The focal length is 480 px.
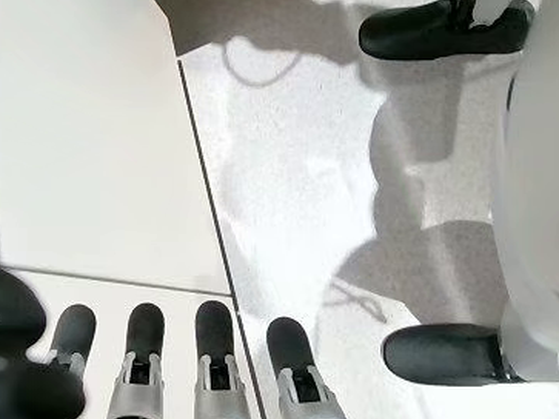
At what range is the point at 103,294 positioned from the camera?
268 millimetres

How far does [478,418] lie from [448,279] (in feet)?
0.43

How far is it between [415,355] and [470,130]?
24.6 centimetres

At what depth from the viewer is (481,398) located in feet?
1.70

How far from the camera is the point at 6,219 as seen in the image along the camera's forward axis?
0.674ft

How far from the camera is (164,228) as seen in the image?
0.38 metres

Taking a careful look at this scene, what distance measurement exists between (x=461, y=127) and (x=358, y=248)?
0.558 feet

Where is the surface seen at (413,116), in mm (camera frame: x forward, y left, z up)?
(598, -142, 102)

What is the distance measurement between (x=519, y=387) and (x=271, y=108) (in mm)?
382

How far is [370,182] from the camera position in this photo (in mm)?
581

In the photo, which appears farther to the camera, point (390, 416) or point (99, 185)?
point (390, 416)

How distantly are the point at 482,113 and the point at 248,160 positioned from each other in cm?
24.8

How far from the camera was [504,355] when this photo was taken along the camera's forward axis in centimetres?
50.3

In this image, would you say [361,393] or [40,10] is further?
[361,393]

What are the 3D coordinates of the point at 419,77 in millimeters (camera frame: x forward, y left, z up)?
(608, -150, 147)

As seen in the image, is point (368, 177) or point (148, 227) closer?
point (148, 227)

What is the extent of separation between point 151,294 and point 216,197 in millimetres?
268

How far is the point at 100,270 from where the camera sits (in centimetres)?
27.1

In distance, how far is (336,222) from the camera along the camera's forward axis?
572 millimetres

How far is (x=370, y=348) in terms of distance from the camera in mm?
534

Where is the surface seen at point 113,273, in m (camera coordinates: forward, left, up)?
(0.284, 0.103, -0.041)
